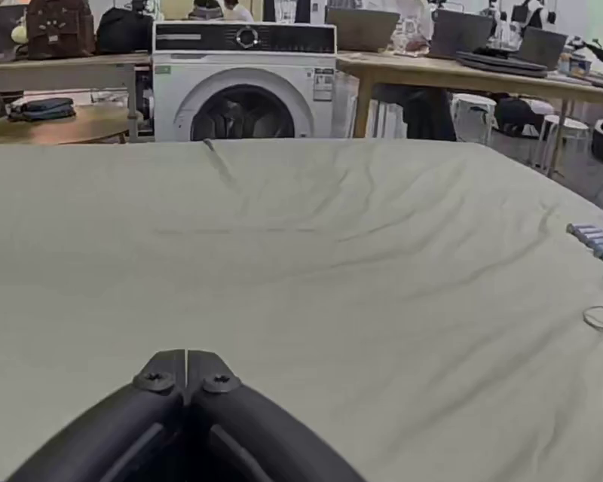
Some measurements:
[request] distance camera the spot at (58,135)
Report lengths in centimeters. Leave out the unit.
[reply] 139
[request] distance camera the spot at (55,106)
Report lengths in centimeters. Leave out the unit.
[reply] 166
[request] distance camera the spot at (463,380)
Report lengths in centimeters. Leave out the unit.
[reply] 35
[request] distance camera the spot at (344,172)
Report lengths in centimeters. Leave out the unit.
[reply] 79
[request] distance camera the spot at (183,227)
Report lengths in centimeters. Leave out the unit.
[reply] 54
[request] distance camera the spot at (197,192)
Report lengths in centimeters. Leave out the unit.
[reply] 65
